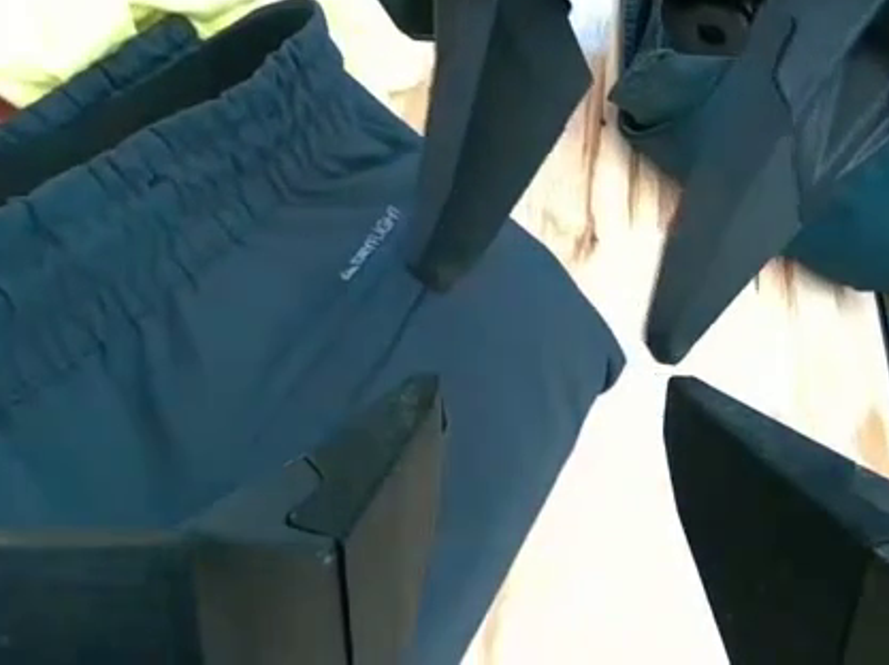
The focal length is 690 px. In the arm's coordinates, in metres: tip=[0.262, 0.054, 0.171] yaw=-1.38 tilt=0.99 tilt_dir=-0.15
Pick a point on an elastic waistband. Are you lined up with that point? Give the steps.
Elastic waistband: pixel (124, 175)
Going straight down, the gripper lands at: (339, 553)
Gap right in the picture ≈ -0.085 m
Gap up in the picture ≈ 0.099 m
Picture right, in the arm's axes = (cos(yaw), sin(yaw)) = (cos(-1.38), sin(-1.38)) = (0.190, -0.982)
Picture up, in the arm's axes = (-sin(yaw), cos(yaw)) = (0.982, 0.190)
Move = gap right * picture right + gap up * picture up = -0.085 * (0.190, -0.982) + 0.099 * (0.982, 0.190) = (0.081, 0.102) m
New position = tip + move = (0.262, 0.054) + (0.081, 0.102) = (0.343, 0.156) m
Distance to move = sqrt(0.081^2 + 0.102^2) = 0.130 m
Lined up (within 0.02 m)? 0.130 >= 0.02, so no
